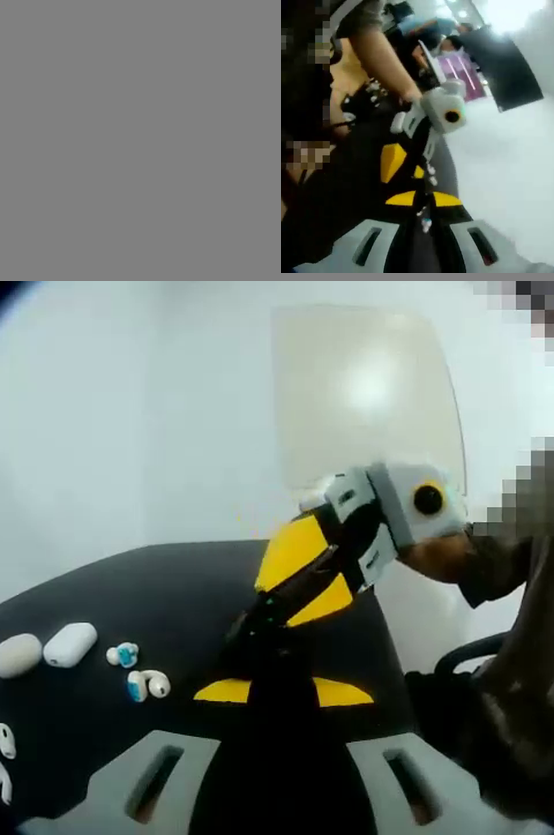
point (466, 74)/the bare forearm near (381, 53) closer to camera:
bare forearm near (381, 53)
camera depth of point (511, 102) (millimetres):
502
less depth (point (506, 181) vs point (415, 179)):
point (415, 179)
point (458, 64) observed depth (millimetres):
653
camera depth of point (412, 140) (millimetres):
165
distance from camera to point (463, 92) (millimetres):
190
